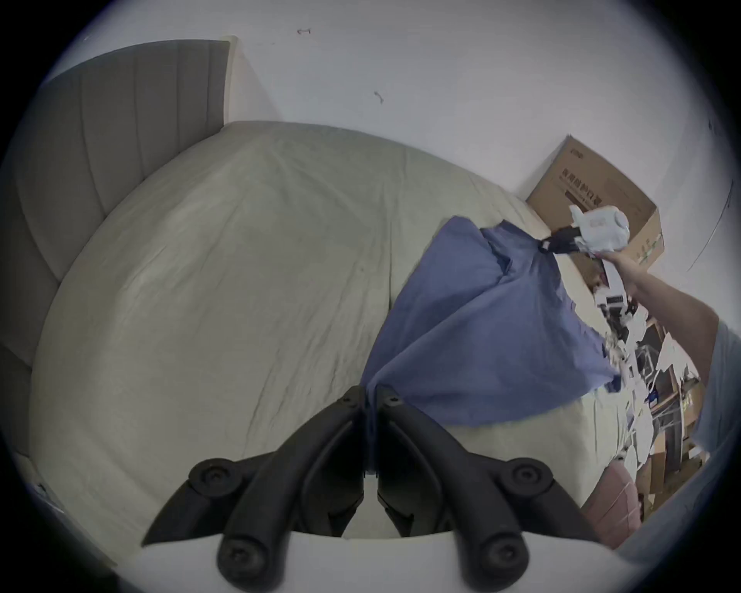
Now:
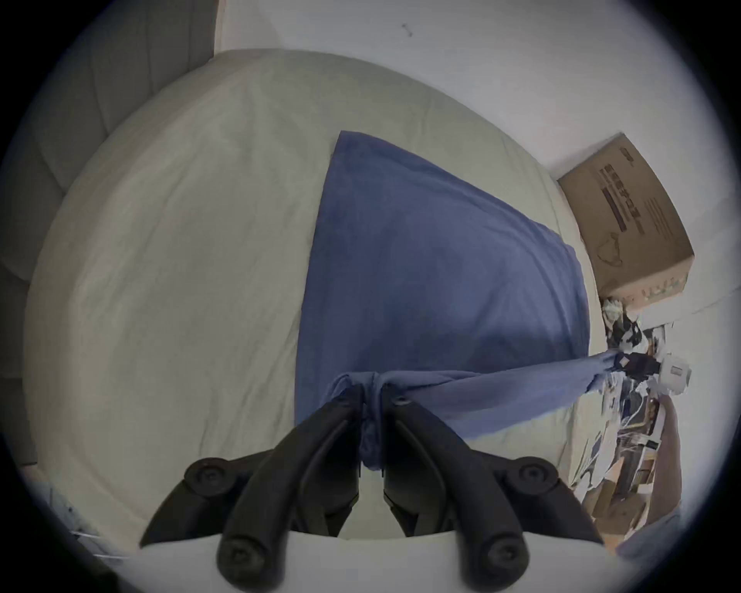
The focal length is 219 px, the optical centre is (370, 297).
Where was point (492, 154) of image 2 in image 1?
[462, 189]
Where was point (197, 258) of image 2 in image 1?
[262, 256]
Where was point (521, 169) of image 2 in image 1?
[490, 196]
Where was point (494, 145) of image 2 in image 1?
[463, 182]
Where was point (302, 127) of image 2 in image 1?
[320, 180]
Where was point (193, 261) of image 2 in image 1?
[258, 258]
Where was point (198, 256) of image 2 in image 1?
[263, 255]
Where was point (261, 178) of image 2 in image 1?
[301, 211]
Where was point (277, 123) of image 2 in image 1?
[301, 178]
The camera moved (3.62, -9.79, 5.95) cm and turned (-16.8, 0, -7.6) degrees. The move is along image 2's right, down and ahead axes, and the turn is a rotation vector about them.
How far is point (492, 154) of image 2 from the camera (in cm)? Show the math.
Match in image 1: (462, 189)
Lens distortion: too large to triangulate
Depth ~ 41.9 cm
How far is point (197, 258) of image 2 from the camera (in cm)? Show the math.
Match in image 1: (262, 256)
Lens distortion: too large to triangulate
Depth ~ 15.4 cm
